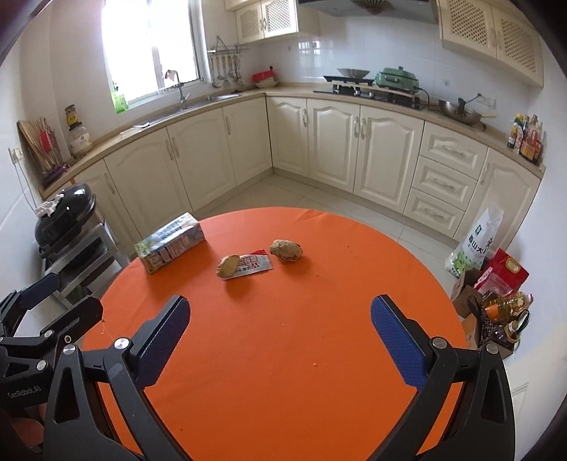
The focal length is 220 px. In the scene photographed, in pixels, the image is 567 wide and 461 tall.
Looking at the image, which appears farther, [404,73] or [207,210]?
[207,210]

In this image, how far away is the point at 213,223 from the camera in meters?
0.407

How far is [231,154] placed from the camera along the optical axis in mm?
1573

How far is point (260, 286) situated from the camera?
0.962 ft

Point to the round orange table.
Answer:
(284, 355)

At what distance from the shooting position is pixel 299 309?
0.262 m

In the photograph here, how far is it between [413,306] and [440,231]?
1.291 metres

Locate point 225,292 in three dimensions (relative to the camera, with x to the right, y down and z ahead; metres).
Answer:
(-0.073, 0.082, 0.289)

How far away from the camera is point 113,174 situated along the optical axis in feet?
3.198

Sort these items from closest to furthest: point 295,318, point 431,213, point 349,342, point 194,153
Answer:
point 349,342 < point 295,318 < point 431,213 < point 194,153

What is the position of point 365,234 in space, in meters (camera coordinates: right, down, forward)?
(0.147, 0.002, 0.349)

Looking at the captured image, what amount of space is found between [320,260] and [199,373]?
0.227 meters

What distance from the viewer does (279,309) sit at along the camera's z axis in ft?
0.870

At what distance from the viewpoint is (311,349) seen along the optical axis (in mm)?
221

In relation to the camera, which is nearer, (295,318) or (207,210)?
(295,318)

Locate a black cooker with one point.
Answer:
(67, 220)

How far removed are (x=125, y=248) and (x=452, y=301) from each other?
2004mm

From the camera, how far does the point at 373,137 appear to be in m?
1.180

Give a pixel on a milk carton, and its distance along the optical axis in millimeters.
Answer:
(170, 242), 325 millimeters

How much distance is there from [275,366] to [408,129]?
1.308m
